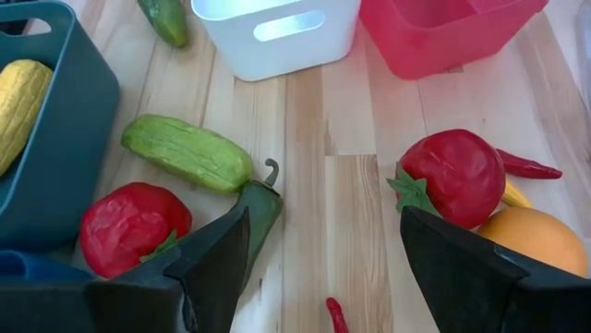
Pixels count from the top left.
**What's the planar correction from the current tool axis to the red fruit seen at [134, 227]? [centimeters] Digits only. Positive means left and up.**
(11.3, -4.2)

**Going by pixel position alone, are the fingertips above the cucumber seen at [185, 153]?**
No.

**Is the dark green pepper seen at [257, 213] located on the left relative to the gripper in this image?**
Yes.

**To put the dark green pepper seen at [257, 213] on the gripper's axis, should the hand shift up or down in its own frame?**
down

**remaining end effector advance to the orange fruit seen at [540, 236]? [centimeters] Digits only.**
5.1

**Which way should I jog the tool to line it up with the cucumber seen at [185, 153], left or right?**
left

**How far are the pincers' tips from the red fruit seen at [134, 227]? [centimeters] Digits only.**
13.7

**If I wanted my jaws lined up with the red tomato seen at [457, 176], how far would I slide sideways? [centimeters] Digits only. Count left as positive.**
-8.4

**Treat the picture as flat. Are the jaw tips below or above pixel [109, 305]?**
Above.

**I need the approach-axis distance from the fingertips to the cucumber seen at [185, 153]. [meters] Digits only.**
0.119

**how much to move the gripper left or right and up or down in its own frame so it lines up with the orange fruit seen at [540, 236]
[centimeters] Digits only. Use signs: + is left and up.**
(-12.9, -3.9)

